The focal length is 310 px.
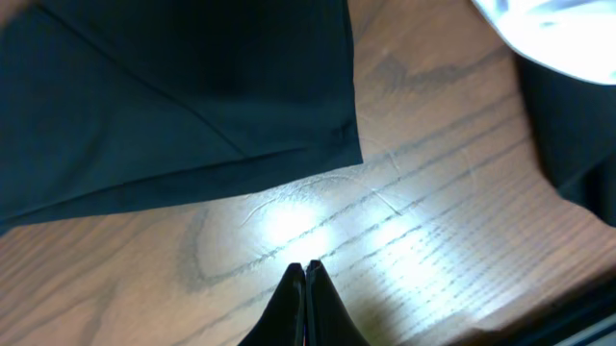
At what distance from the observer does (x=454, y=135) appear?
17.1cm

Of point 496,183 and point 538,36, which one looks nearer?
point 538,36

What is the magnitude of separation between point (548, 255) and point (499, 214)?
0.047 m

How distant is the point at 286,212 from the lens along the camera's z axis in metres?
0.185

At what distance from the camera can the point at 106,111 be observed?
0.164 meters

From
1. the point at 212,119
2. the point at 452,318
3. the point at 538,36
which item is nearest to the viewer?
the point at 538,36

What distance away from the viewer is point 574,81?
0.140 meters

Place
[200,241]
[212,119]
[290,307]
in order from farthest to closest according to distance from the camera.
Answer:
[200,241]
[212,119]
[290,307]

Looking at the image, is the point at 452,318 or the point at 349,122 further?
the point at 452,318

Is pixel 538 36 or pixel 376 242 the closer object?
pixel 538 36

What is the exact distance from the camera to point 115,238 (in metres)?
0.189

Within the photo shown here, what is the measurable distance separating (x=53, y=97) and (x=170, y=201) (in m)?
0.080

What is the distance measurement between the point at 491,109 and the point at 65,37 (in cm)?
22.1

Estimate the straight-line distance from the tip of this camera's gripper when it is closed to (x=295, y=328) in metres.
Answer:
0.036

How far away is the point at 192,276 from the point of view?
19.8 cm

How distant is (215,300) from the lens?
0.669 ft

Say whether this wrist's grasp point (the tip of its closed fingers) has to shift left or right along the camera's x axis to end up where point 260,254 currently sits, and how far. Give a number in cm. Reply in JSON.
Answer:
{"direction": "left", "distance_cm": 2.8}

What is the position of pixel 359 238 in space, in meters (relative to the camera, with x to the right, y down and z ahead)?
(0.033, 0.041, 0.191)

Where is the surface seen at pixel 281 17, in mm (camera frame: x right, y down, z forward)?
(-11, -75, 151)

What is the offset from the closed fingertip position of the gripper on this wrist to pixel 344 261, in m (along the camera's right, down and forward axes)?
(0.025, 0.022, 0.101)

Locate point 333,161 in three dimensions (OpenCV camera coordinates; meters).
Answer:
(0.016, -0.005, 0.175)

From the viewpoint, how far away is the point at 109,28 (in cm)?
15.2

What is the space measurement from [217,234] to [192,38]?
4.30 inches

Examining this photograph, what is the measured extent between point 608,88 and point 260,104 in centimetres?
16.1

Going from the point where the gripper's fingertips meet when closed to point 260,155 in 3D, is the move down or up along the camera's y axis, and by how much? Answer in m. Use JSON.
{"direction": "up", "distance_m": 0.044}

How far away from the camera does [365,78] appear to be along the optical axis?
16.1cm

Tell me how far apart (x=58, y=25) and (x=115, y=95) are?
4.0 centimetres
